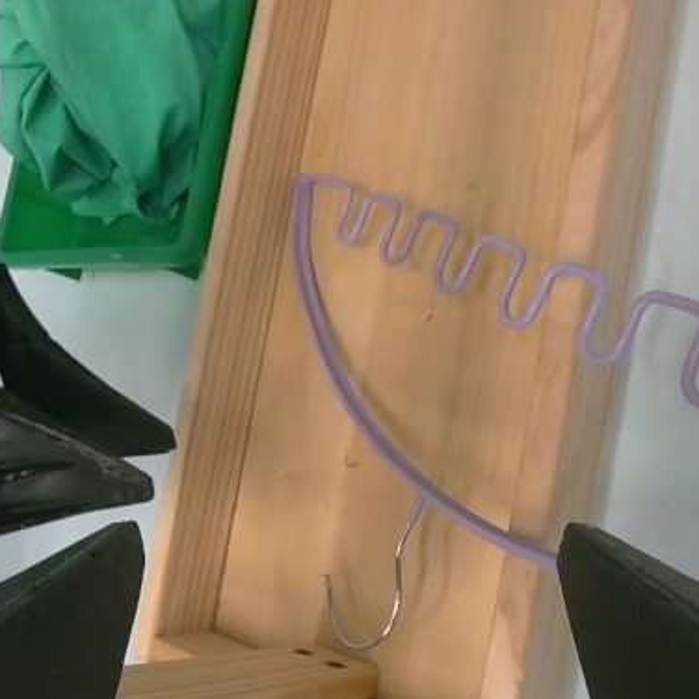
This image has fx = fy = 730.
What is the projected distance from the fingertips to the metal hook along the approach direction (millimetres)? Tell me briefly.
=> Roughly 73 mm ahead of the tips.
Need the left-right offset of the metal hook wrt the fingertips. Give it in millimetres. Tell me briefly.
=> 2 mm to the right, approximately.
